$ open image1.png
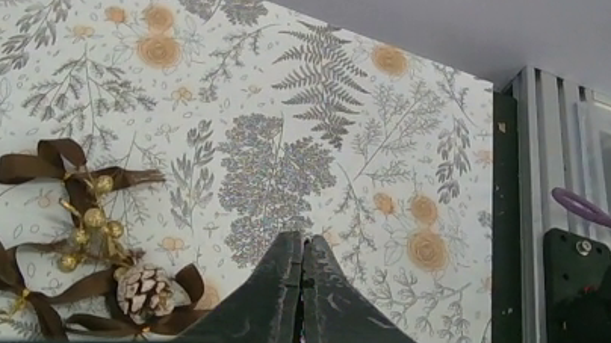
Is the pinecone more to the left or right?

left

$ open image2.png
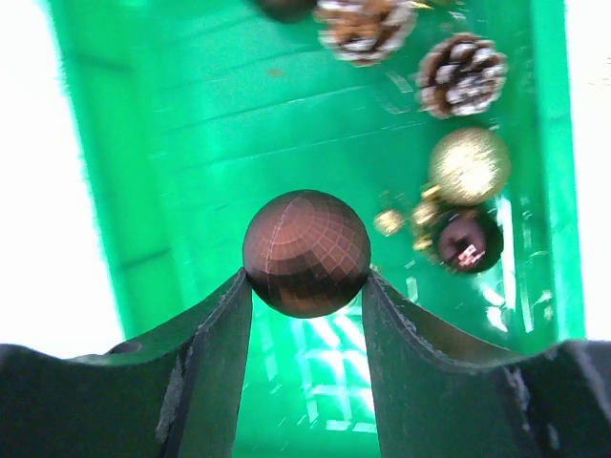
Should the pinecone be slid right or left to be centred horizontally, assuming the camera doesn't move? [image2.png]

left

